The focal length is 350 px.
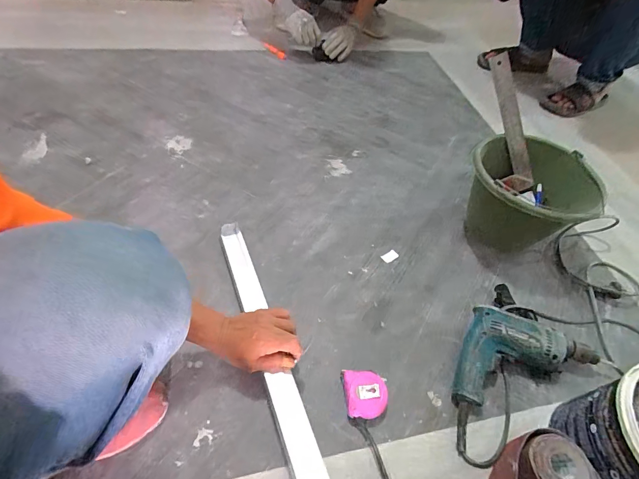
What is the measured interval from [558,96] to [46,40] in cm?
178.4

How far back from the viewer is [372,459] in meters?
0.51

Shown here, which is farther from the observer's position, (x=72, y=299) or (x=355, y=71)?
(x=355, y=71)

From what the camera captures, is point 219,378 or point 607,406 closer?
point 607,406

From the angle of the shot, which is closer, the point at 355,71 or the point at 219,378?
the point at 219,378

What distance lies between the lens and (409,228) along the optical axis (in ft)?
2.57

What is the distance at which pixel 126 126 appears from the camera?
902mm

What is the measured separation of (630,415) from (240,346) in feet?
1.57

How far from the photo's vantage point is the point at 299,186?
2.750 ft

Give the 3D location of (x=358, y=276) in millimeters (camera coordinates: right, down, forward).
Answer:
(78, 73, 703)

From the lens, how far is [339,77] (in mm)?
1143

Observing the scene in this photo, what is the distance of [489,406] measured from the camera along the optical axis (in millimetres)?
557

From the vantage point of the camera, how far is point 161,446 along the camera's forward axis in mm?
499

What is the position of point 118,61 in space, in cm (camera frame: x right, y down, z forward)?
(-61.8, -54.9, 109.0)

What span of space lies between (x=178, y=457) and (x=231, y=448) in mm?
72

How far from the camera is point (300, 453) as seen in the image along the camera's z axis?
47.0 centimetres

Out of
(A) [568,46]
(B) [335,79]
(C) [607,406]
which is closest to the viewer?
(C) [607,406]

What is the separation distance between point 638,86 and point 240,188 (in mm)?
1216

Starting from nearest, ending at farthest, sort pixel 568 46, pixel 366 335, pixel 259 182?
pixel 366 335
pixel 259 182
pixel 568 46

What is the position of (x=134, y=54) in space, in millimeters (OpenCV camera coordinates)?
(-579, -579, 1108)

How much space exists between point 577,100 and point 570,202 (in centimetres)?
55.8

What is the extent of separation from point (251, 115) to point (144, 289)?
88.6 cm

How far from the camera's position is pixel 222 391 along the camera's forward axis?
21.71 inches
